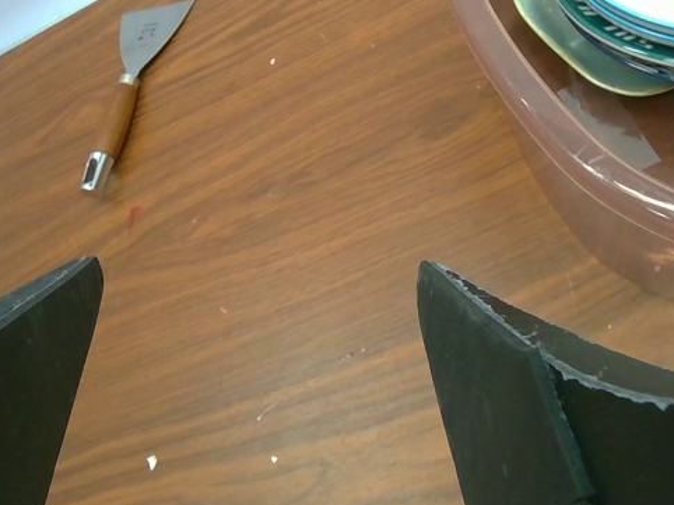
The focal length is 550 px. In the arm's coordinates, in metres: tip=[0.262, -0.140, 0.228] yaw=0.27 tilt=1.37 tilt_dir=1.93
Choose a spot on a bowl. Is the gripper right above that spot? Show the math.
Bowl: at (631, 168)
Spot straight below the gripper: (407, 387)
Gap right in the image ≈ 0.109 m
Gap up in the image ≈ 0.040 m
Image right, in the arm's axes = (cos(yaw), sin(yaw)) = (cos(0.27), sin(0.27)) = (0.964, 0.267)
Image up, in the arm's axes = (-sin(yaw), cos(yaw)) = (-0.267, 0.964)
Move = gap right · image right + gap up · image up = 0.109 · (0.964, 0.267) + 0.040 · (-0.267, 0.964) = (0.094, 0.068) m
Goal = tip + move = (0.262, -0.140) + (0.094, 0.068) = (0.356, -0.072) m
Distance to move = √(0.094² + 0.068²) = 0.116 m
Lined up (within 0.02 m)? 0.116 ≥ 0.02, so no
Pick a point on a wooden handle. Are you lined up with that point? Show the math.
Wooden handle: at (118, 122)
Spot straight below the gripper: (407, 387)
Gap right in the image ≈ -0.229 m
Gap up in the image ≈ 0.235 m
Image right, in the arm's axes = (cos(yaw), sin(yaw)) = (cos(0.27), sin(0.27)) = (0.964, 0.267)
Image up, in the arm's axes = (-sin(yaw), cos(yaw)) = (-0.267, 0.964)
Move = gap right · image right + gap up · image up = -0.229 · (0.964, 0.267) + 0.235 · (-0.267, 0.964) = (-0.284, 0.165) m
Goal = tip + move = (0.262, -0.140) + (-0.284, 0.165) = (-0.022, 0.025) m
Distance to move = √((-0.284)² + 0.165²) = 0.328 m
Lined up (within 0.02 m)? 0.328 ≥ 0.02, so no
